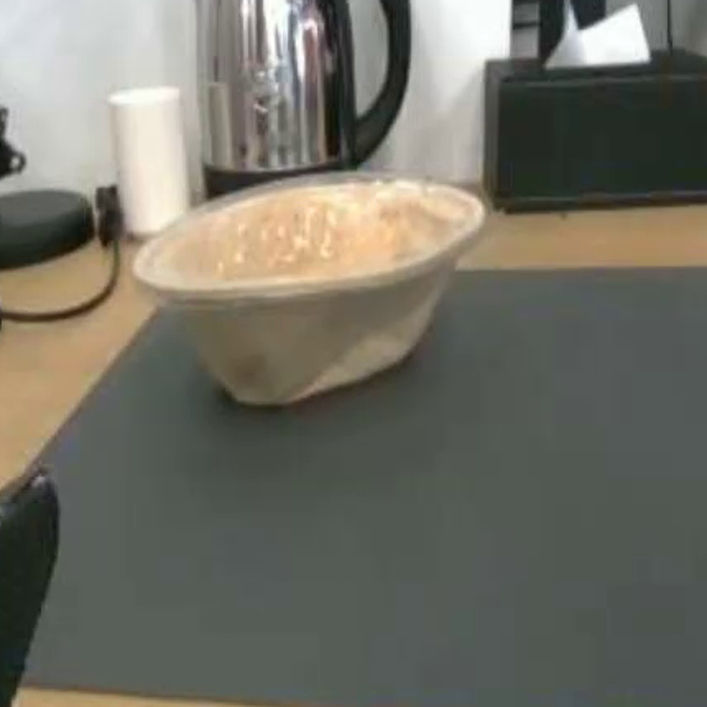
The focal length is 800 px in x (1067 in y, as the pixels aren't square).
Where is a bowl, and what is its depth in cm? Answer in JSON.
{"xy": [309, 283], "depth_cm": 37.0}
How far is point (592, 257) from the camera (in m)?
0.613
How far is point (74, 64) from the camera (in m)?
0.889
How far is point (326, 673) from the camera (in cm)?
25.6
